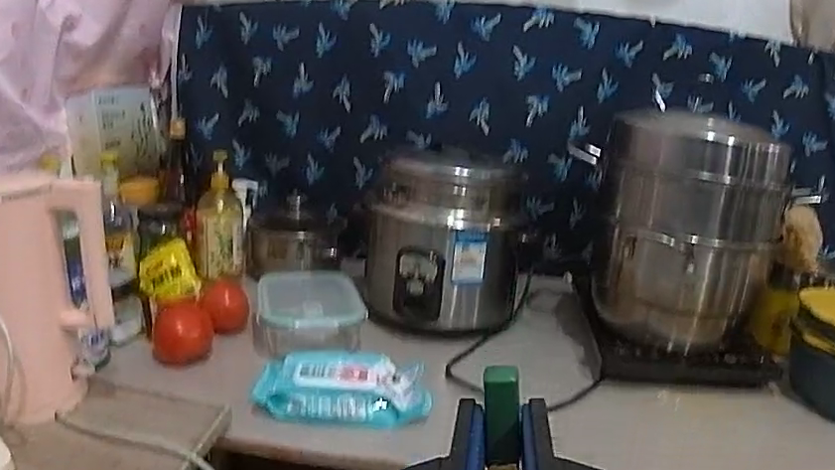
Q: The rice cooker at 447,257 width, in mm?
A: 217 mm.
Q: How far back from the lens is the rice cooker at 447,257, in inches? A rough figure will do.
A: 34 in.
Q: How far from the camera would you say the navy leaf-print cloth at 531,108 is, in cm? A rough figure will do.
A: 109 cm.
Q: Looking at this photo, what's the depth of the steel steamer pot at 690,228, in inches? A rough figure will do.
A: 31 in.
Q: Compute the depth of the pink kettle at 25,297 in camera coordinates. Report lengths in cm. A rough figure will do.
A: 46 cm.
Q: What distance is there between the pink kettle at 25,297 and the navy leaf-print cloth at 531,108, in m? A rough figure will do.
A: 0.87 m.
